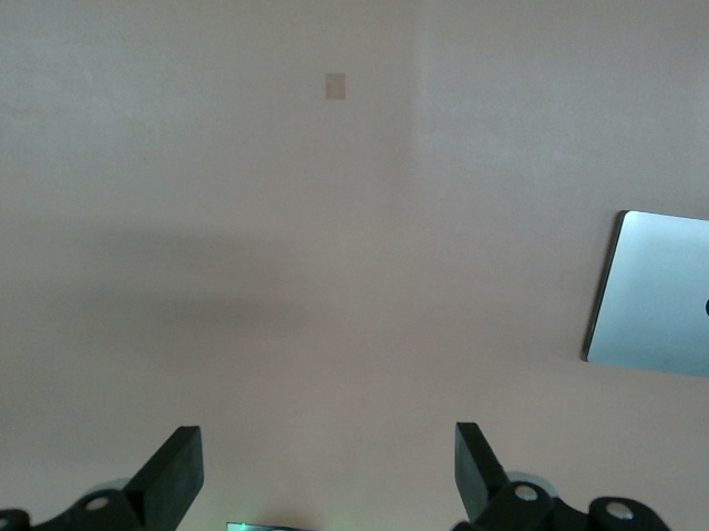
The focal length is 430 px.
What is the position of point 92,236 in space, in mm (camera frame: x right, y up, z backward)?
(-343, 44, -550)

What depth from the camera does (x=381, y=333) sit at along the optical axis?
1.902 feet

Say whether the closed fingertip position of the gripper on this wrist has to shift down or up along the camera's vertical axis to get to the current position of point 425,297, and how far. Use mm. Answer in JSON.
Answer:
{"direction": "up", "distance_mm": 27}

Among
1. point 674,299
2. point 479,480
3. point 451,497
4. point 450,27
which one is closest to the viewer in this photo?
point 479,480

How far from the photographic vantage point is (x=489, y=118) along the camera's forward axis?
52.1 centimetres

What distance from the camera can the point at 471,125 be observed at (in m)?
0.522

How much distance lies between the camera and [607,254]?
0.557 metres

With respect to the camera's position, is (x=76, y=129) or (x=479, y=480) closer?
(x=479, y=480)

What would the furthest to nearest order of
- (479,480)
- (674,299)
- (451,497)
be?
(451,497) → (674,299) → (479,480)

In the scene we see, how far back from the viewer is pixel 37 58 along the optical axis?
1.653 ft

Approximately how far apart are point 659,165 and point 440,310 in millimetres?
329

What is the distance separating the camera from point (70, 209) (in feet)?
1.779

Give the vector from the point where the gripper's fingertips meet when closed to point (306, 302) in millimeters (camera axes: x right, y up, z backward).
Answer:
(-58, 20, -405)

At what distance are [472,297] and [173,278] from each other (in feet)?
1.296

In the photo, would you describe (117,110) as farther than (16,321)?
No

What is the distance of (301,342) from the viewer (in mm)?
582

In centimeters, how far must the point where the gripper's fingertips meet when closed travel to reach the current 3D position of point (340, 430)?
47.7

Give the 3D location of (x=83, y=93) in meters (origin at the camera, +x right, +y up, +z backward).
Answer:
(-0.331, 0.214, -0.513)

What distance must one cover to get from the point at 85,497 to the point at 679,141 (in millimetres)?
664

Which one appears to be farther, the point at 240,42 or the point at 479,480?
the point at 240,42

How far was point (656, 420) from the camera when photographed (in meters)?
0.609

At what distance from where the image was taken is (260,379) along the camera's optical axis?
1.947ft

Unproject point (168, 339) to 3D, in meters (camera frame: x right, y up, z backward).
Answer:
(-0.256, -0.093, -0.580)

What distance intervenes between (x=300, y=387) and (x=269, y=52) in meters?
0.432

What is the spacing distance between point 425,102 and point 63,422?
2.167 feet

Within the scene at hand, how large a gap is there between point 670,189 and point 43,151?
2.583 feet

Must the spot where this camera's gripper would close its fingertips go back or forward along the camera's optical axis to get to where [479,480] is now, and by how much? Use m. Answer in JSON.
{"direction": "back", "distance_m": 0.046}
